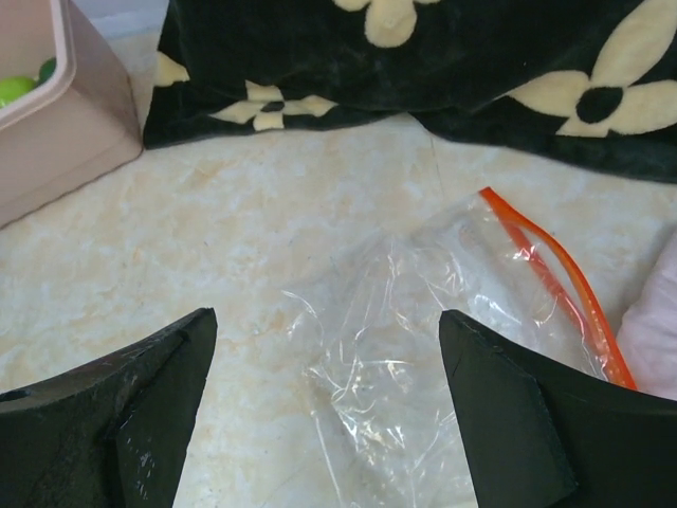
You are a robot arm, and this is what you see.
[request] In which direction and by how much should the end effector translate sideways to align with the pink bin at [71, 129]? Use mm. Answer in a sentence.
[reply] To line the gripper up with the pink bin, it needs to move 283 millimetres to the left.
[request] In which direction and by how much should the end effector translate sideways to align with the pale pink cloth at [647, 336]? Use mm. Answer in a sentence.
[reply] To line the gripper up with the pale pink cloth, it needs to move 225 millimetres to the right.
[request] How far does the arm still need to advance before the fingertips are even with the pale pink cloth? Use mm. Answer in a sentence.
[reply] In the pointing direction, the distance still to close between the jaws and the pale pink cloth is 64 millimetres.
